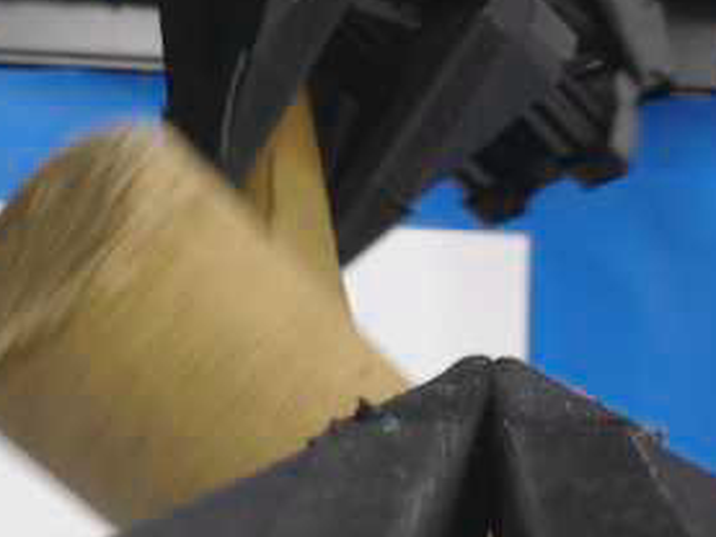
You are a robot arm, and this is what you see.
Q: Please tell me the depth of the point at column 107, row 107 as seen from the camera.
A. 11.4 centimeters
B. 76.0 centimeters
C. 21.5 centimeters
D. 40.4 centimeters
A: B
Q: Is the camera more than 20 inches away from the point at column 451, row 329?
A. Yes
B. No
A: A
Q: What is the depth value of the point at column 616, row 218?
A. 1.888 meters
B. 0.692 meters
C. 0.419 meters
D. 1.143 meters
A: B
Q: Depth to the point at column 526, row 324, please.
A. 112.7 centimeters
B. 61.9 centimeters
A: B
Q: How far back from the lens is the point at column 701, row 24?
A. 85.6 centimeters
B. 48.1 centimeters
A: A
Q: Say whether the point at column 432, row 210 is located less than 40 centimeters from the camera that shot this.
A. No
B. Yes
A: A
